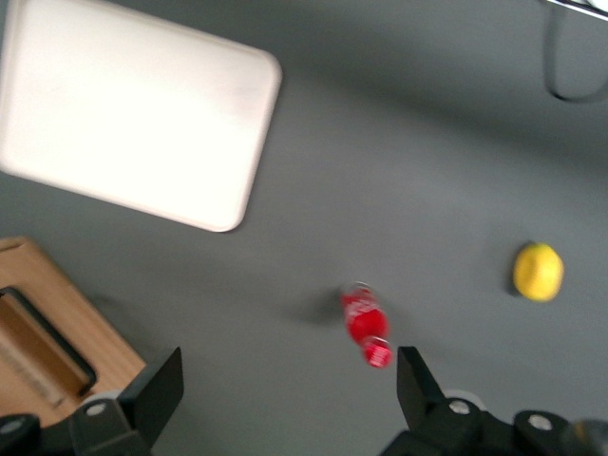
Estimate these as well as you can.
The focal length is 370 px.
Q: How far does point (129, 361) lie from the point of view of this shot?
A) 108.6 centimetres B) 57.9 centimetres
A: B) 57.9 centimetres
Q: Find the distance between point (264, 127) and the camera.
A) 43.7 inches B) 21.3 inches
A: B) 21.3 inches
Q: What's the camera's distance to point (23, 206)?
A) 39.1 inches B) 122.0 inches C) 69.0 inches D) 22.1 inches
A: D) 22.1 inches
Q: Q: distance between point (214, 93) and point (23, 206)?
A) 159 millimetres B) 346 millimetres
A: B) 346 millimetres
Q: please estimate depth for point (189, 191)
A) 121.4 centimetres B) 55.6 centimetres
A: B) 55.6 centimetres
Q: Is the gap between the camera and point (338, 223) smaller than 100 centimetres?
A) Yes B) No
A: A) Yes
